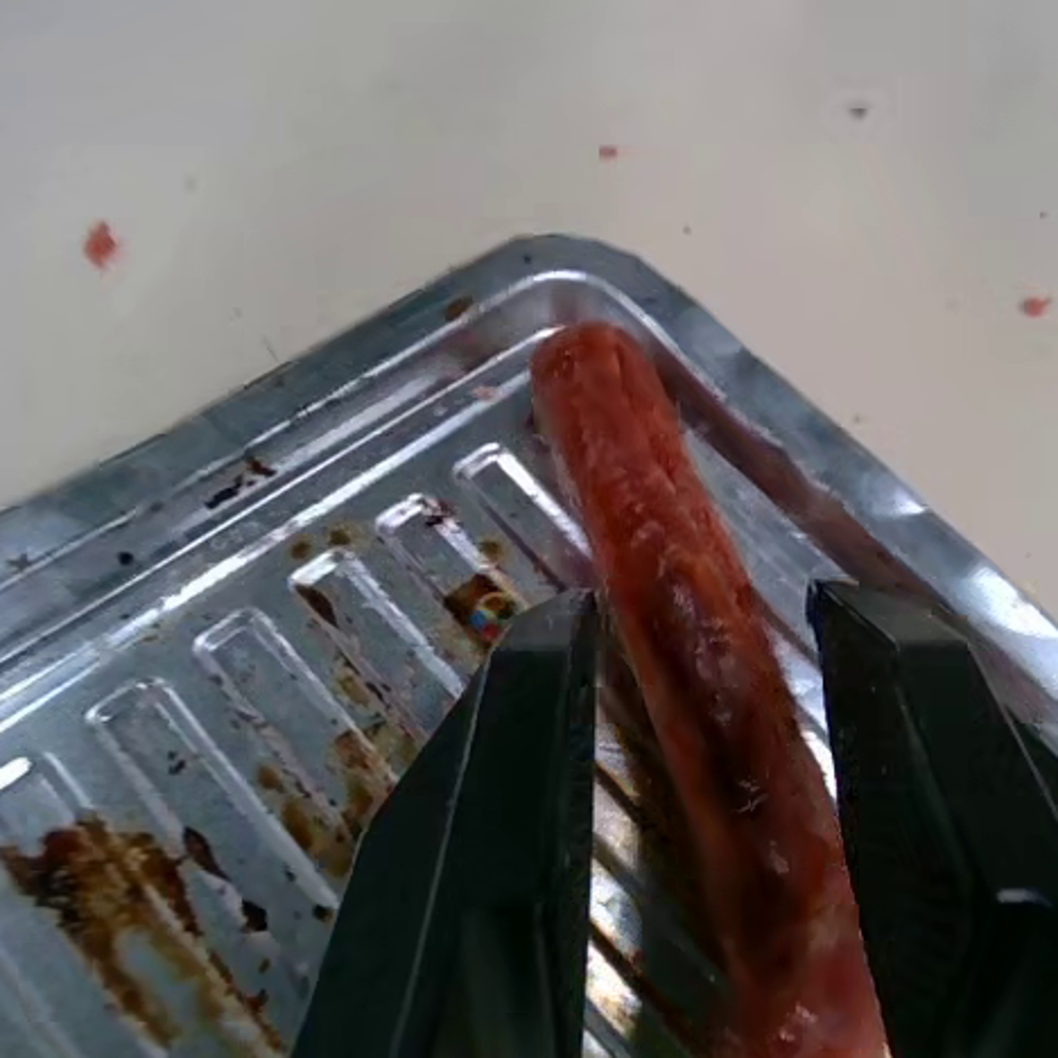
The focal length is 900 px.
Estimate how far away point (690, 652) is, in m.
0.103
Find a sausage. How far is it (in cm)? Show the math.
Location: (686, 609)
Edges: (652, 719), (783, 677)
Apparent size = √((783 - 652)² + (719 - 677)²) = 138 px
True size ≈ 1.6 cm
Depth = focal length × true size / apparent size = 900 × 1.6 / 138 = 10.4 cm
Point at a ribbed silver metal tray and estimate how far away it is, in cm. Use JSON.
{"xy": [218, 634], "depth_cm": 10.1}
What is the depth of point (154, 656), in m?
0.098
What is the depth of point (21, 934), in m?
0.086
